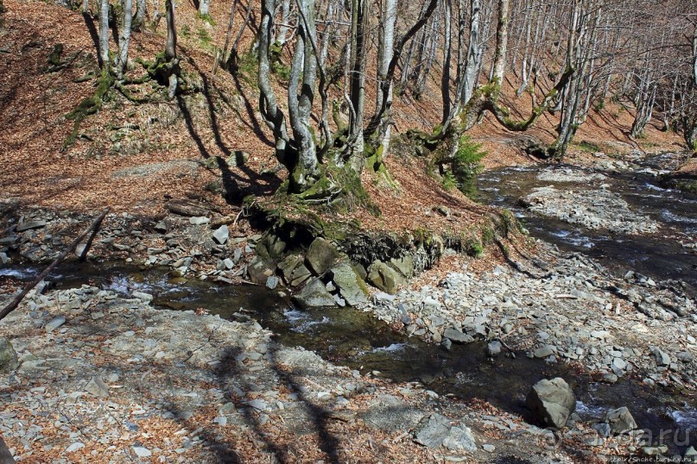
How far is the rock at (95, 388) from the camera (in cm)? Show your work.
Edges: (84, 388), (108, 388)
True size ≈ 26.5 cm
Apparent size = 108 - 84 = 24 px
Focal length ≈ 470 px
Depth = focal length · true size / apparent size = 470 · 26.5 / 24 = 519.0 cm
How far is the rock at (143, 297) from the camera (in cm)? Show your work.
Edges: (131, 293), (153, 299)
True size ≈ 39.8 cm
Apparent size = √((153 - 131)² + (299 - 293)²) = 23 px
Depth = focal length · true size / apparent size = 470 · 39.8 / 23 = 813.3 cm
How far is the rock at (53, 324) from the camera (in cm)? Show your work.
Edges: (45, 330), (65, 317)
True size ≈ 34.8 cm
Apparent size = √((65 - 45)² + (330 - 317)²) = 24 px
Depth = focal length · true size / apparent size = 470 · 34.8 / 24 = 681.5 cm
